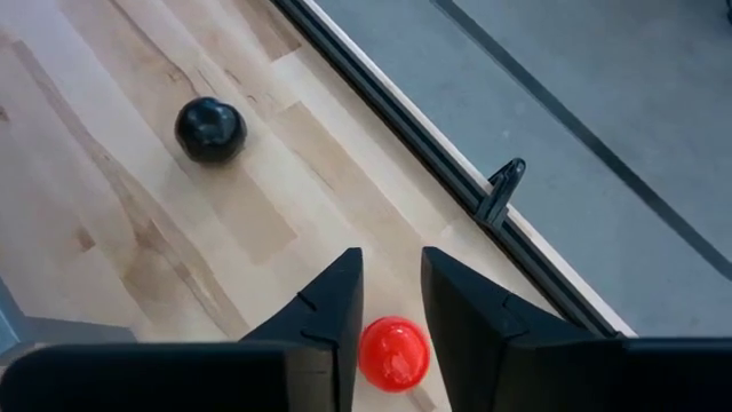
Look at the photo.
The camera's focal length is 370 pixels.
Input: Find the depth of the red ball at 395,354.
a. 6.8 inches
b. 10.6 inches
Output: b
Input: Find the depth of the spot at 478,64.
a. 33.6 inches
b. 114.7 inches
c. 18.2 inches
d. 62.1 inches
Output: d
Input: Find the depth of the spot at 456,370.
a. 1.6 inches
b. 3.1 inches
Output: b
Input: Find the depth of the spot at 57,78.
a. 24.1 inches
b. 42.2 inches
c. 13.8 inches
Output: c
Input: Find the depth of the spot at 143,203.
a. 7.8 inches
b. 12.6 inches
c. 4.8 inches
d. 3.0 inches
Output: b
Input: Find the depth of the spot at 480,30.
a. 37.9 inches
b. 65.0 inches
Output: b
